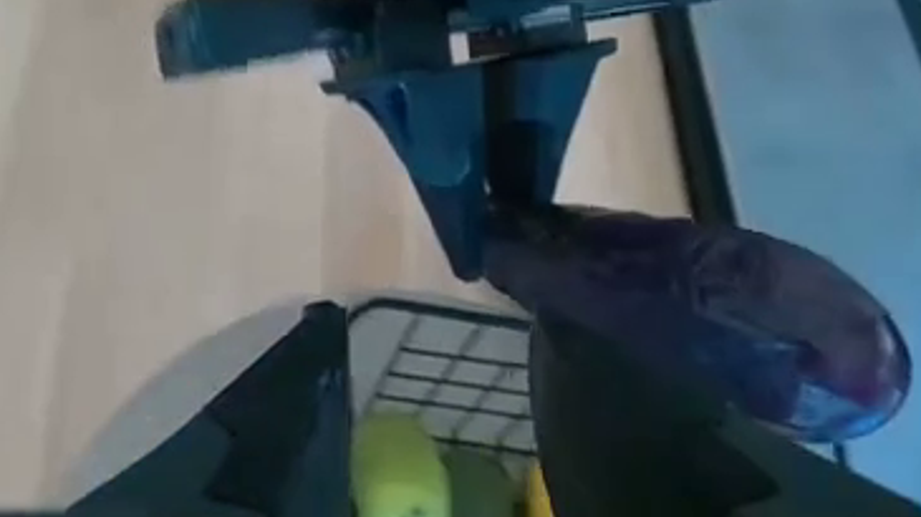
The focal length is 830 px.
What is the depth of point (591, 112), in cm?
56.8
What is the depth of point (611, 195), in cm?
54.0
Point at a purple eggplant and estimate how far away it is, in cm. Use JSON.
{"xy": [702, 316], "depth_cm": 19.2}
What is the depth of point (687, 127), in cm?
56.5
